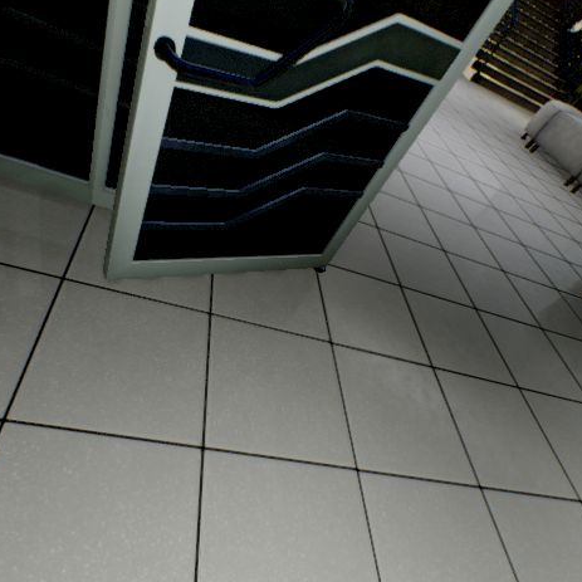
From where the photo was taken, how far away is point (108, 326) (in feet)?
3.93

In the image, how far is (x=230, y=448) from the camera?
111 cm

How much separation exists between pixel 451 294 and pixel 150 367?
1.76m

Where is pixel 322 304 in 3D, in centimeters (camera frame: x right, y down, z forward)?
(13, 6, 175)

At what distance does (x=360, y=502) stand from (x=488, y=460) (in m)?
0.64

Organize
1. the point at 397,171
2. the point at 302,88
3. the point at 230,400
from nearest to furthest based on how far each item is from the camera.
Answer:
the point at 302,88 < the point at 230,400 < the point at 397,171

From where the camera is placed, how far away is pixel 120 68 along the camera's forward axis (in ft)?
4.04

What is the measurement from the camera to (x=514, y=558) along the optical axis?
1.31 metres

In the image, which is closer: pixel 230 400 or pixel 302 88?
pixel 302 88

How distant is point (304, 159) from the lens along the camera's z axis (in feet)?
4.46

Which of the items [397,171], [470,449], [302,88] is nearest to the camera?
[302,88]

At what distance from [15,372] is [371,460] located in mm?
1087

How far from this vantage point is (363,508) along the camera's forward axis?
118cm

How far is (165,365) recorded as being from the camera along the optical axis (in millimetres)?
1196

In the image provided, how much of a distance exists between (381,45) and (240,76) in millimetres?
468

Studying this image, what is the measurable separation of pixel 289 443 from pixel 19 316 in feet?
2.90

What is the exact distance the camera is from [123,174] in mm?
1055

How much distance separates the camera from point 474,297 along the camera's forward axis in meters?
2.43

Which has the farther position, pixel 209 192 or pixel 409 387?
pixel 409 387

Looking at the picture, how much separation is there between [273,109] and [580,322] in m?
2.65

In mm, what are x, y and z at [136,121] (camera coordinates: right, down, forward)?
(-377, -409, 958)

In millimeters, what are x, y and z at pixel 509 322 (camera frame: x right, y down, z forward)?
(1210, 185, 2404)

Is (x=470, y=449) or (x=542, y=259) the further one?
(x=542, y=259)
